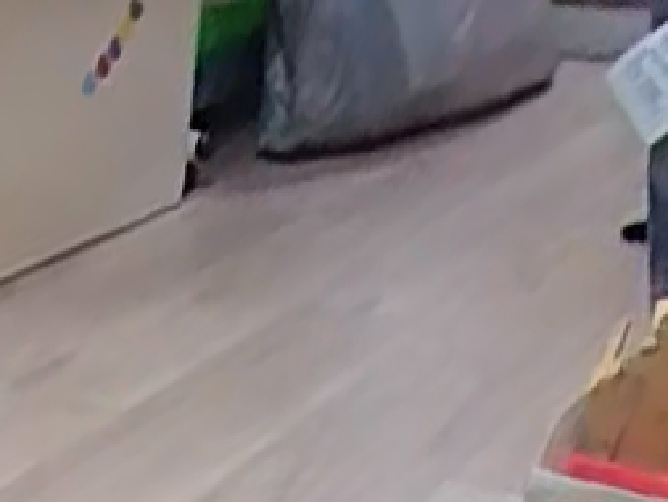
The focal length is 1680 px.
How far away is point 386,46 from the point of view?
2666mm

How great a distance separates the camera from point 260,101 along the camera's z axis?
2406mm

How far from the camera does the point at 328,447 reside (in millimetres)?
1365

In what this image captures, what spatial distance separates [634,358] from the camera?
92.9cm

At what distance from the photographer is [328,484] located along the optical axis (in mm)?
1317
